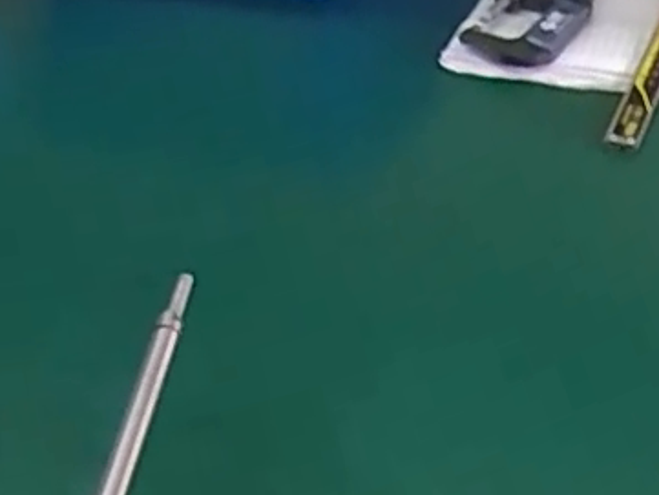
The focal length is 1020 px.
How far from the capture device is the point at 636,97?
1.585 ft

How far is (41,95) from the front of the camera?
608mm

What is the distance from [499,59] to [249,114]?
156 millimetres

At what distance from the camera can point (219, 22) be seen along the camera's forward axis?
2.002 feet

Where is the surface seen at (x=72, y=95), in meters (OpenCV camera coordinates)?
(-0.150, -0.090, 0.613)

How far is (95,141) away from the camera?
60.7cm

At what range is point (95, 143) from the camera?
1.989 ft

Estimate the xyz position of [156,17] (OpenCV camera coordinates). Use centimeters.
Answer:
(-10.4, -14.0, 62.4)

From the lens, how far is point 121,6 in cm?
63.1

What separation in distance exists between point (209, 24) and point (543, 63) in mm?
209

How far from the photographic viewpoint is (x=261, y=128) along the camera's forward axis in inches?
23.60

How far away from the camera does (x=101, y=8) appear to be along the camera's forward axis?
2.072ft

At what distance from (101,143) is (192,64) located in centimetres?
6.9

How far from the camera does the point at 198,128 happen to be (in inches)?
23.90

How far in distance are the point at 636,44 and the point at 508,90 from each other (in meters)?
0.08

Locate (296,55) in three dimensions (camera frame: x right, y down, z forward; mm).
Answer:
(-18, -111, 588)

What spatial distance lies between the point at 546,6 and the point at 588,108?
80mm
